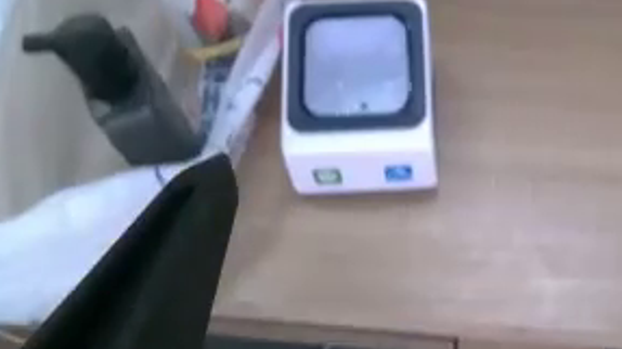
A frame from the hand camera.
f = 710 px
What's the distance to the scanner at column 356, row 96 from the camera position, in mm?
The scanner at column 356, row 96 sits about 455 millimetres away.

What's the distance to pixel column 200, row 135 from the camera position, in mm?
Pixel column 200, row 135 sits about 511 millimetres away.

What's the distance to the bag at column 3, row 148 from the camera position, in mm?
The bag at column 3, row 148 sits about 460 millimetres away.

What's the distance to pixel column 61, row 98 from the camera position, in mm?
Pixel column 61, row 98 sits about 518 millimetres away.

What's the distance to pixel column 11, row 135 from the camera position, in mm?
Pixel column 11, row 135 sits about 467 millimetres away.

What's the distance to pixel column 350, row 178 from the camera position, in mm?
Pixel column 350, row 178 sits about 471 millimetres away.

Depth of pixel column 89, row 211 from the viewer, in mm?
I'd say 409 millimetres.

